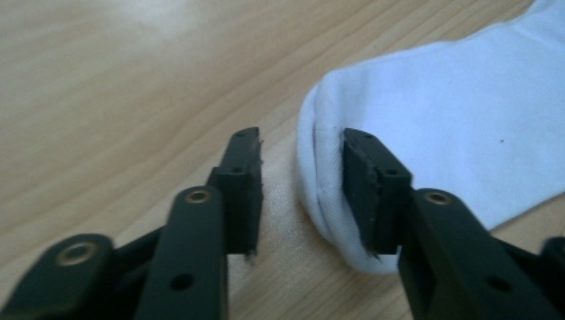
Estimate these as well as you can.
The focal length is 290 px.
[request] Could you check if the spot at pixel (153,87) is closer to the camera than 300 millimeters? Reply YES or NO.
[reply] YES.
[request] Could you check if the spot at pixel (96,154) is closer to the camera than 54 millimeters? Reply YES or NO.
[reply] NO.
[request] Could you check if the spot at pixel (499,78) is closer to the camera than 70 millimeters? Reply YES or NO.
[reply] NO.
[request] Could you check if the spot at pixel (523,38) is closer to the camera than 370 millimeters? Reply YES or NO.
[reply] YES.
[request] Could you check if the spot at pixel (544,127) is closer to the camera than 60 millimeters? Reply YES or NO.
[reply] NO.
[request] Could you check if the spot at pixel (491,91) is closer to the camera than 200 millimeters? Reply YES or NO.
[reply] YES.
